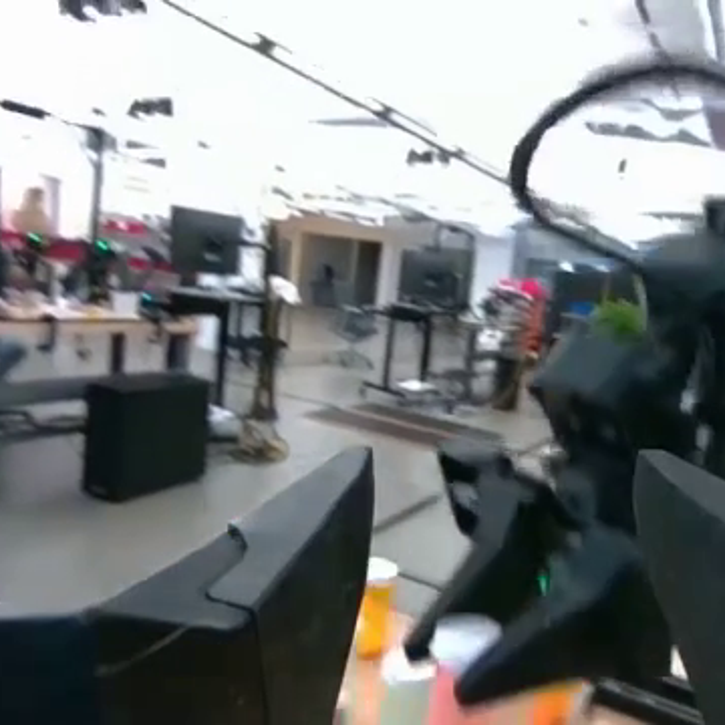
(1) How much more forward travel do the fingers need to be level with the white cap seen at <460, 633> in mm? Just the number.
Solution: 102
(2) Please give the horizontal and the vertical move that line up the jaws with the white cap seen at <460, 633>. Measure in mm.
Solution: 9 left; 125 down
